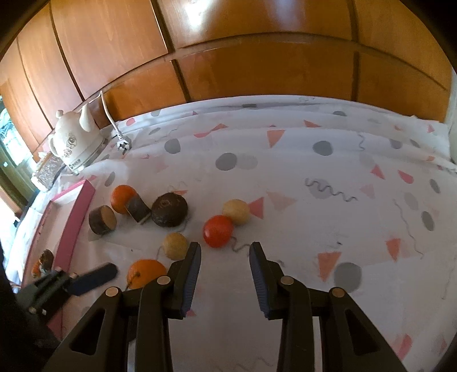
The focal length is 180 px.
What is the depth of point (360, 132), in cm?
18.2
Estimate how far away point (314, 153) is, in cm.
21.2
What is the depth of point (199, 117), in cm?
33.0
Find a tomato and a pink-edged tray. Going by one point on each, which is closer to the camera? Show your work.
Tomato: pixel (218, 231), depth: about 15.3 cm
Pink-edged tray: pixel (76, 220), depth: about 20.8 cm
Comparison: 15.3 < 20.8
Answer: tomato
